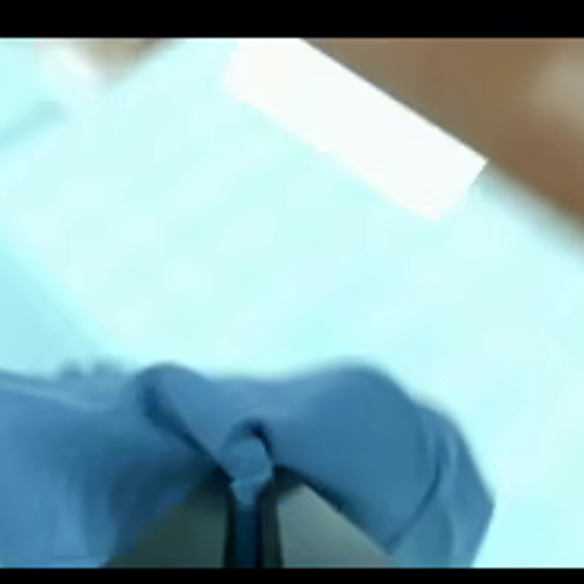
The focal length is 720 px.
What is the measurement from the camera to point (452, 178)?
0.69 metres

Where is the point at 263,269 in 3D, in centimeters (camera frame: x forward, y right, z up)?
(65.9, -2.6, 2.0)

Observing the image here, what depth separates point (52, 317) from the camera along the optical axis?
0.65 meters

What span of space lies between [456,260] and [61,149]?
1.365ft

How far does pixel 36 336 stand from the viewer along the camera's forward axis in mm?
639

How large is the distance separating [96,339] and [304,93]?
13.09 inches

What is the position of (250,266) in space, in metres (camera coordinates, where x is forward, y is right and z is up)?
(0.662, -0.038, 0.023)

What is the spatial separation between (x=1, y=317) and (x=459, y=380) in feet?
1.34

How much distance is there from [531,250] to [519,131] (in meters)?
0.12

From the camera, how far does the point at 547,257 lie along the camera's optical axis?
0.64 metres

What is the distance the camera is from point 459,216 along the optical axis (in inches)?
26.39

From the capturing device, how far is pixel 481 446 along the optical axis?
1.837 ft

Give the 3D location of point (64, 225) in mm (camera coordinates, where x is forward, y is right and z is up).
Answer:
(703, -223, 65)

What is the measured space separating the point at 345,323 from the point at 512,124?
0.25m

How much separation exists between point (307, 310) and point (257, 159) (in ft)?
0.59

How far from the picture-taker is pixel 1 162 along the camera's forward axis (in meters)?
0.75

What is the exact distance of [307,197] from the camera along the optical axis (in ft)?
2.28

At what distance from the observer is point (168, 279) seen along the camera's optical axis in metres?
0.66
